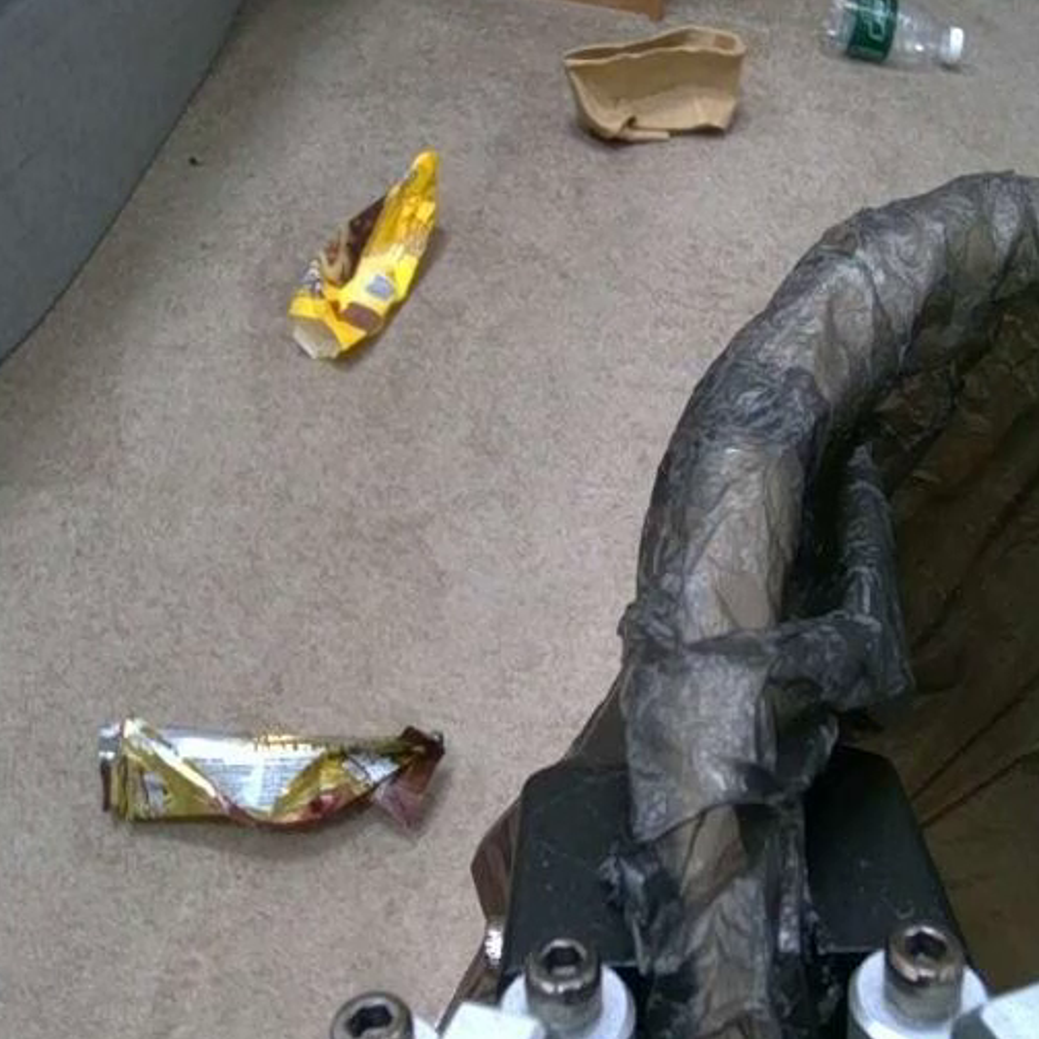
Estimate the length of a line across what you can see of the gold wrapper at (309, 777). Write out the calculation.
True span ≈ 18.0 cm
Edge pixels: (98, 770), (430, 782)
Span in pixels = √((430 − 98)² + (782 − 770)²) = 332 px
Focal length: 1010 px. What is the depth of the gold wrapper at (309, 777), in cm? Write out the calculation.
Distance from the camera = focal length × true span ÷ span in pixels = 1010 × 18.0 ÷ 332 = 54.8 cm
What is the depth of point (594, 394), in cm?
81.0
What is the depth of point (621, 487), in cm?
75.6
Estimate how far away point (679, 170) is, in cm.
102.1
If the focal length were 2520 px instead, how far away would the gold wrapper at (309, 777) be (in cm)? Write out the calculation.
Distance from the camera = focal length × true span ÷ span in pixels = 2520 × 18.0 ÷ 332 = 136.6 cm
